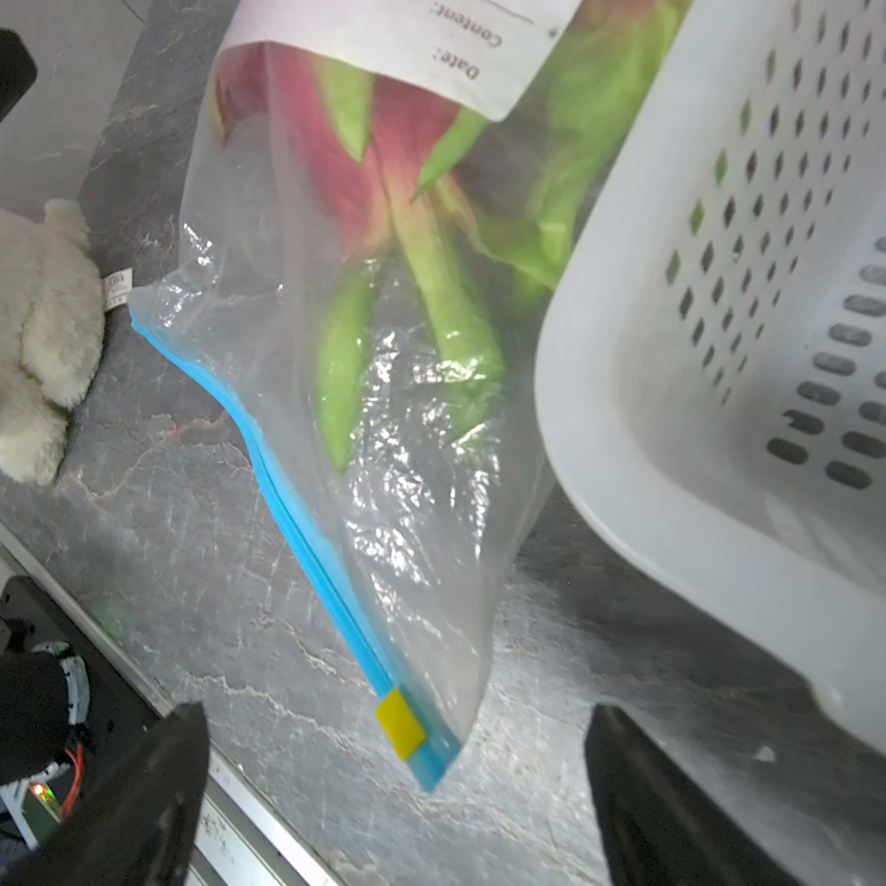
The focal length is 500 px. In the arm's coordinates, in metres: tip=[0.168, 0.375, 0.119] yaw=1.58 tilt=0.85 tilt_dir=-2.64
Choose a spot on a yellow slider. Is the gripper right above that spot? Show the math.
Yellow slider: pixel (401, 724)
Where the gripper would land: (542, 658)
Error right in the picture ~ -0.019 m
Error up in the picture ~ -0.008 m
Picture right, in the arm's axes = (cos(yaw), sin(yaw)) = (cos(1.58), sin(1.58)) = (-0.009, 1.000)
Picture up, in the arm's axes = (-sin(yaw), cos(yaw)) = (-1.000, -0.009)
Move = error right * picture right + error up * picture up = -0.019 * (-0.009, 1.000) + (-0.008) * (-1.000, -0.009) = (0.008, -0.019) m
Target = tip + move = (0.168, 0.375) + (0.008, -0.019) = (0.176, 0.356) m
Length of the move = sqrt(0.008**2 + (-0.019)**2) = 0.021 m
Lined up (within 0.02 m)? 0.021 >= 0.02, so no
